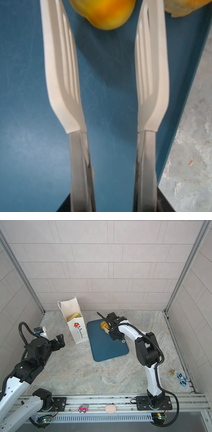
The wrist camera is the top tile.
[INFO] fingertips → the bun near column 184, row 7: 14.8 cm
